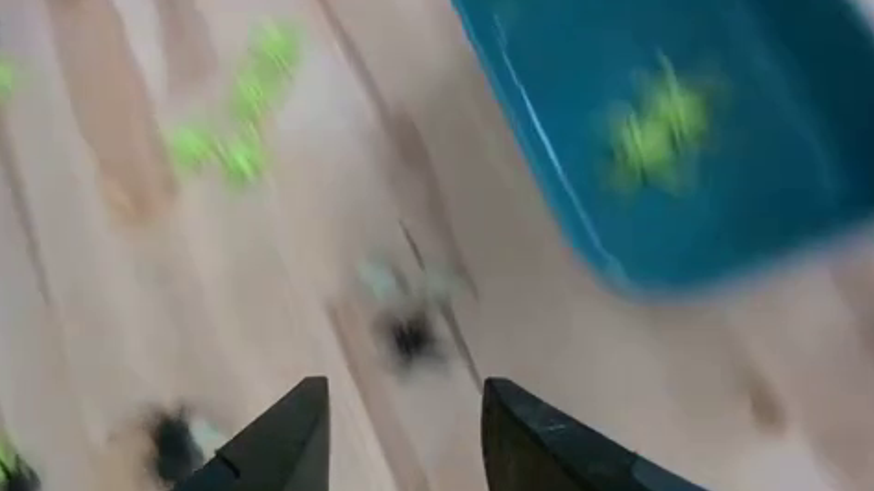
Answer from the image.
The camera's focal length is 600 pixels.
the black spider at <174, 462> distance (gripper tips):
17.9 cm
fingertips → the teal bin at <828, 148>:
17.8 cm
